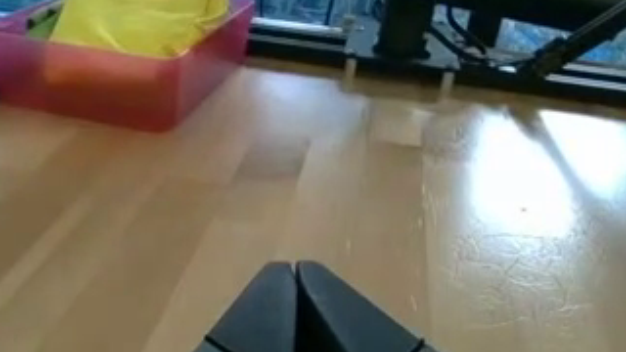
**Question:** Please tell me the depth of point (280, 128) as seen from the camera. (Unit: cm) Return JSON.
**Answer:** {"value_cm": 56.8}

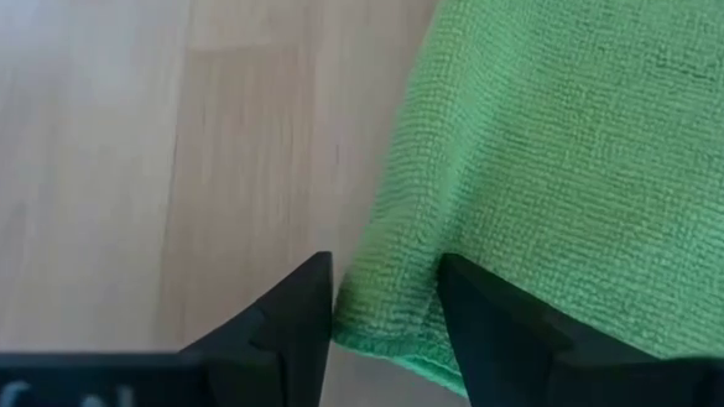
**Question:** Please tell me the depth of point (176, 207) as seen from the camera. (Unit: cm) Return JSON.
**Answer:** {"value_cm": 12.7}

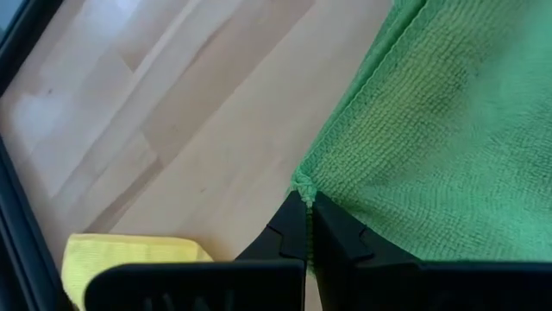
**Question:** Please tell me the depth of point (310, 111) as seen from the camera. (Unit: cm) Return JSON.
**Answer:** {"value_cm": 19.0}

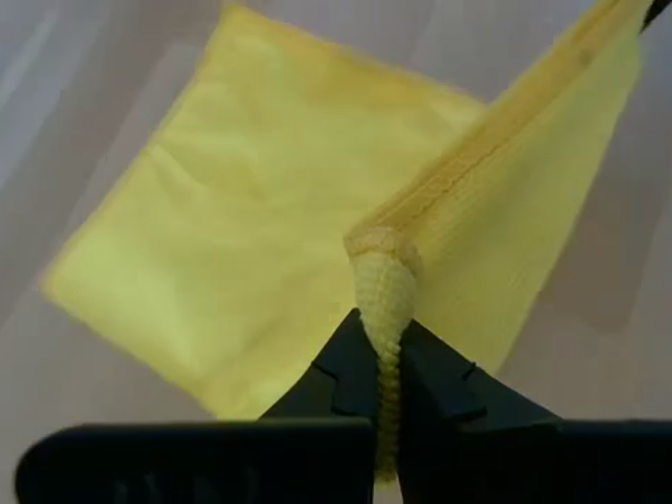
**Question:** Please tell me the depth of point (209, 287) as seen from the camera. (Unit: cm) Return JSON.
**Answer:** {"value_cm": 22.1}

